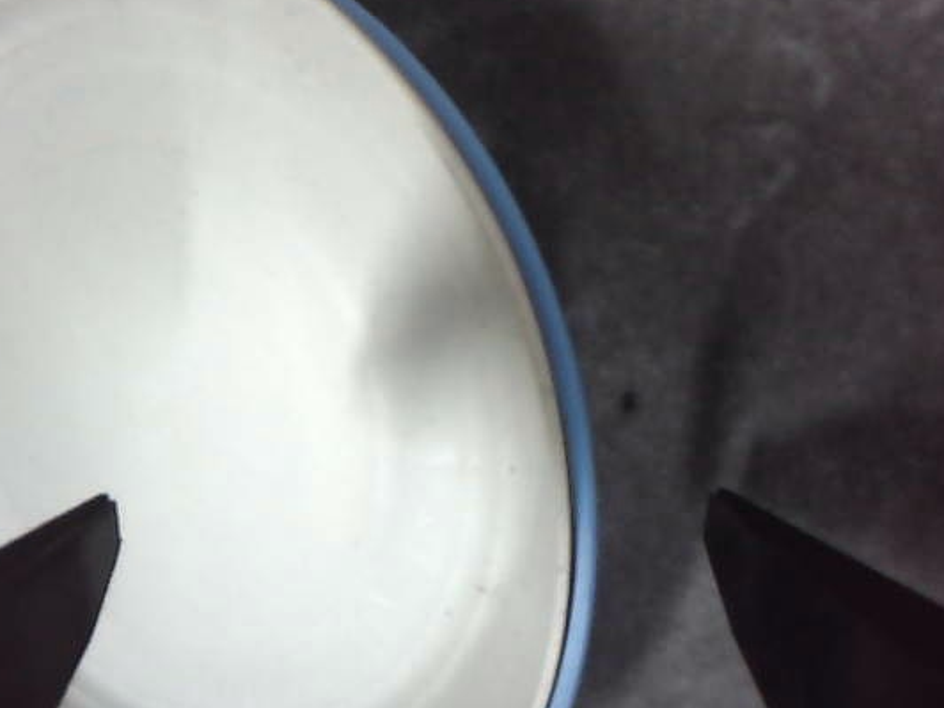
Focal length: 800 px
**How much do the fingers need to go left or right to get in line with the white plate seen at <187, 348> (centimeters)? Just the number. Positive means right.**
-5.0

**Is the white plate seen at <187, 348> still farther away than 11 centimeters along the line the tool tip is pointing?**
no

